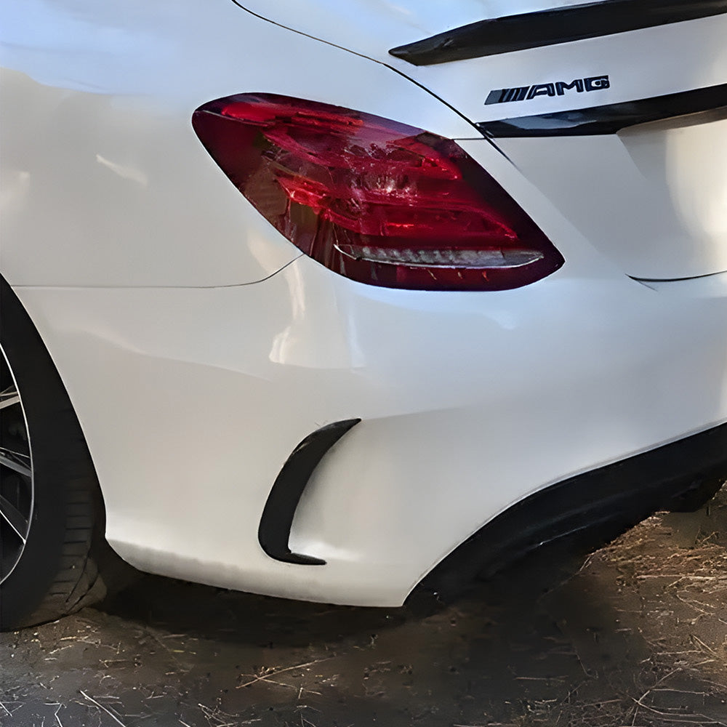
**Question:** Is the gap between the camera and the amg badge smaller than 1 m? (Y/N)
**Answer:** N

**Question:** How far would I have to move to get from the black rear vent trim at (294, 493) to the amg badge at (549, 89) in a straight line?
**Answer:** 0.6 m

**Question:** Find the distance between the black rear vent trim at (294, 493) and the camera.
**Answer:** 1.7 m

**Question:** For this image, determine the depth of the taillight red lens.
**Answer:** 1.6 m

